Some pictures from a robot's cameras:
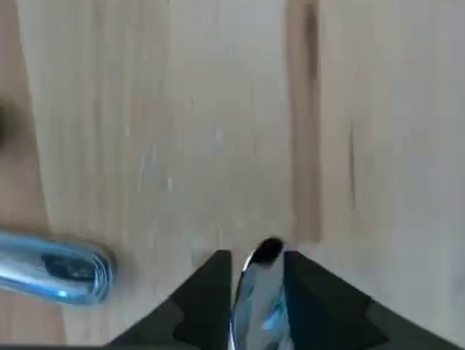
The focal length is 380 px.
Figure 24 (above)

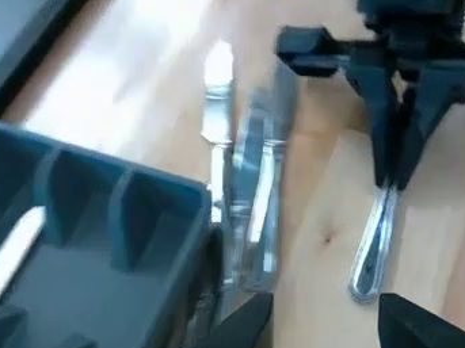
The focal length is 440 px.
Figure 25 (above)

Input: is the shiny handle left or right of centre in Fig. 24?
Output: Left.
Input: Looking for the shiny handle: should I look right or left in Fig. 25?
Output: Right.
